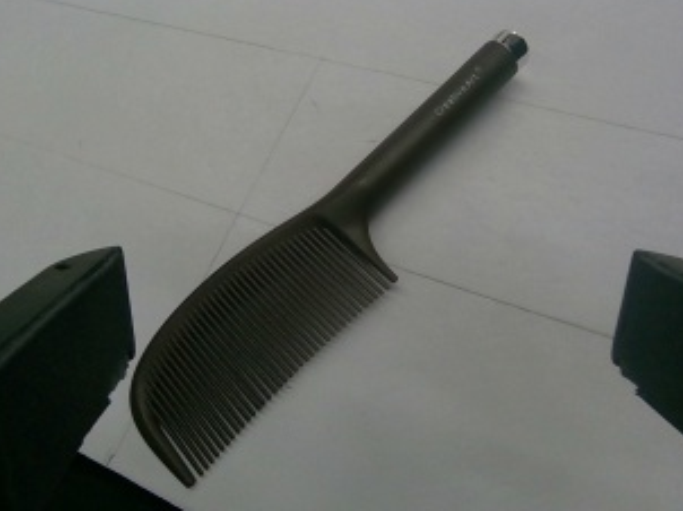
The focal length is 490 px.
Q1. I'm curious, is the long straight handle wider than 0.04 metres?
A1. no

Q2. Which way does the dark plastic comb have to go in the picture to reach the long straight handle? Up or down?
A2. up

